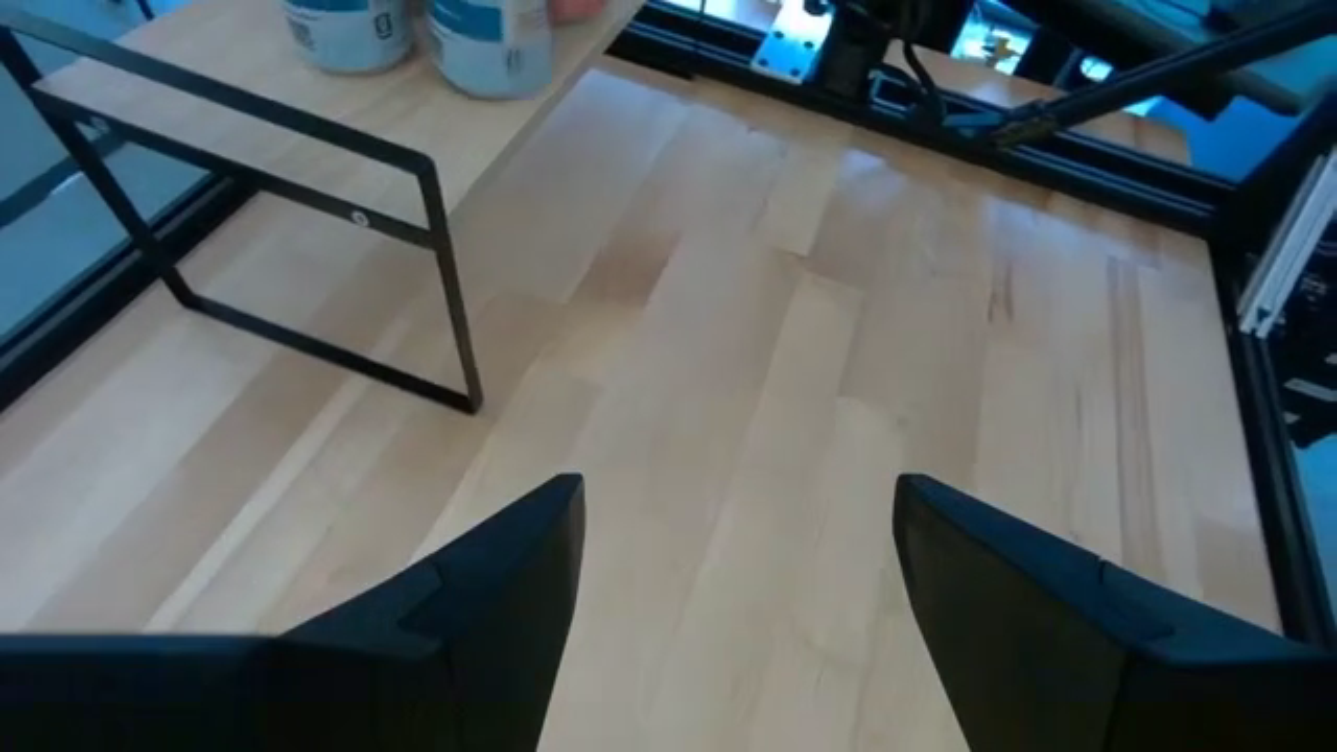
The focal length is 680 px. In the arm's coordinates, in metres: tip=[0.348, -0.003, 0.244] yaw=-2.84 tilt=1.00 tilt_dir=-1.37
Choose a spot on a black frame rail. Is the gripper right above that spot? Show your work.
Black frame rail: pixel (63, 113)
Going straight down, the gripper lands at: (615, 749)
Gap right in the picture ≈ -0.271 m
Gap up in the picture ≈ 0.226 m
Picture right, in the arm's axes = (cos(yaw), sin(yaw)) = (cos(-2.84), sin(-2.84)) = (-0.955, -0.297)
Picture up, in the arm's axes = (-sin(yaw), cos(yaw)) = (0.297, -0.955)
Move = gap right × picture right + gap up × picture up = -0.271 × (-0.955, -0.297) + 0.226 × (0.297, -0.955) = (0.326, -0.135) m
New position = tip + move = (0.348, -0.003) + (0.326, -0.135) = (0.674, -0.138) m
Distance to move = √(0.326² + (-0.135)²) = 0.353 m
Lined up (within 0.02 m)? 0.353 ≥ 0.02, so no
